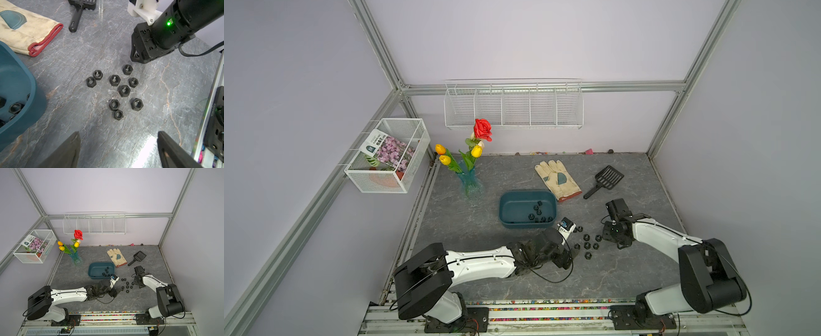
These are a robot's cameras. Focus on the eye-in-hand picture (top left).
Input: Along the tool's pointing axis, how far past the tip is the loose nuts near (124, 90)? Reply in plain English.
Output: Measured along the approach axis, the fingertips are short of the loose nuts near (124, 90) by 134 millimetres.
Input: aligned with the loose nuts near (124, 90) within 20 millimetres? (yes/no)
Output: No.
Input: Robot, how far forward along the gripper's axis is the scoop near (76, 18) from your fingertips? Reply in plain English.
Output: In the pointing direction, the distance still to close between the jaws and the scoop near (76, 18) is 283 millimetres.
Input: Suppose you drive the end effector forward by 120 millimetres. Would you still come up short of the storage box near (32, 93)? (yes/no)
Output: No.
